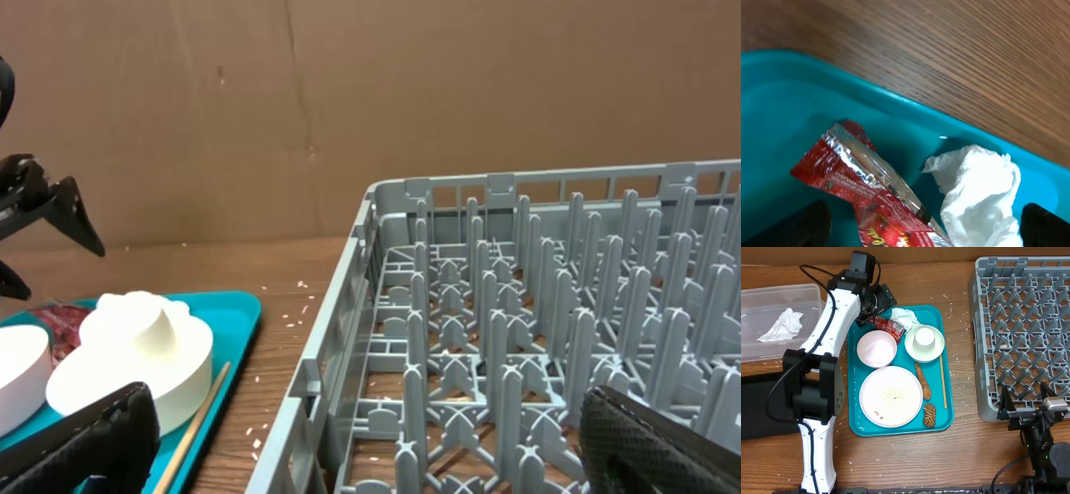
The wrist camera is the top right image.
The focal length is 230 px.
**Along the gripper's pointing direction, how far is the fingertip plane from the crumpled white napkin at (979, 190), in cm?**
Approx. 5.2 centimeters

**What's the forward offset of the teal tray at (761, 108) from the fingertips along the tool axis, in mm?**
Approx. 51 millimeters

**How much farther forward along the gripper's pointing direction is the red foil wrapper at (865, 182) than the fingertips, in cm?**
Approx. 2.3 centimeters

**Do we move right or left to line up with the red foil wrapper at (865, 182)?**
Left

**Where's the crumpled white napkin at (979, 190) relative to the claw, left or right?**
Right

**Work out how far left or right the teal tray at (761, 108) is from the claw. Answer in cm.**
Left 9.2 centimeters

